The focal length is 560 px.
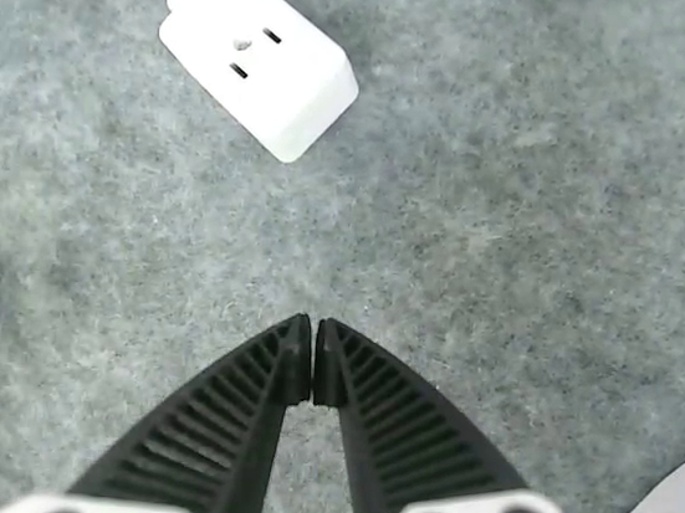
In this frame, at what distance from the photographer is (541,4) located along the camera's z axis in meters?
0.169

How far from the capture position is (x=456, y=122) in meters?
0.169

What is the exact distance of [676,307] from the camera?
0.171 metres

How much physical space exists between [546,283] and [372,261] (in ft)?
0.171

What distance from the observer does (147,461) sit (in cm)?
8.6

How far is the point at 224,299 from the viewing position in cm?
17.1

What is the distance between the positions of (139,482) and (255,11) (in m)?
0.116

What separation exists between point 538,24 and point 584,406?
115 millimetres

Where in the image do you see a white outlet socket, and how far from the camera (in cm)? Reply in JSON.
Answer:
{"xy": [257, 60], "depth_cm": 14.3}

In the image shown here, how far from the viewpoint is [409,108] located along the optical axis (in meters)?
0.169

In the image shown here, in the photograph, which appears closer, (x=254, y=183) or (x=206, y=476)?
(x=206, y=476)

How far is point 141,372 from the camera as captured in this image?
171 millimetres

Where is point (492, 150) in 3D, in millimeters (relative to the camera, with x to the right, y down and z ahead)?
(45, -32, 169)

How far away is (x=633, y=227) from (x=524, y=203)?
33 mm

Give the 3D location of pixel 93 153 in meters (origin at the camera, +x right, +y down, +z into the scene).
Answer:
(-0.076, -0.031, 0.170)

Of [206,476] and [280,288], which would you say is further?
[280,288]

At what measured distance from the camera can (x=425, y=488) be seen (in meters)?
0.083
